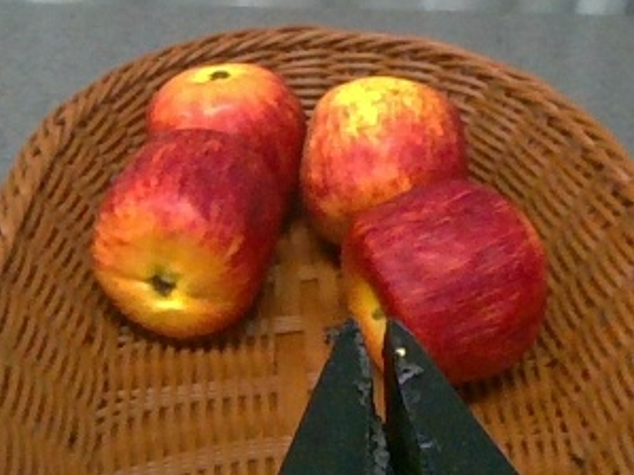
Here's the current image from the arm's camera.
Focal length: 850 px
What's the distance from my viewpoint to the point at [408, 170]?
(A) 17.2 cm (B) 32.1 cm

B

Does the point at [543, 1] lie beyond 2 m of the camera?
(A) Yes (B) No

B

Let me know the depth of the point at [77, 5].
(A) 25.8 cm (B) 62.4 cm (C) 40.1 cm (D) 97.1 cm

B

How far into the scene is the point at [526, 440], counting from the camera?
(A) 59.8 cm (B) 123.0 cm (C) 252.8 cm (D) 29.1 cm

D

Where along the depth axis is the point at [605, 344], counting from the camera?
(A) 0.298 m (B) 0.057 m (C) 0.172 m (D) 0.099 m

A

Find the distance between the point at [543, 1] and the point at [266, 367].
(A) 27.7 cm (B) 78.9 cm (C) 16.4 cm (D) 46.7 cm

D

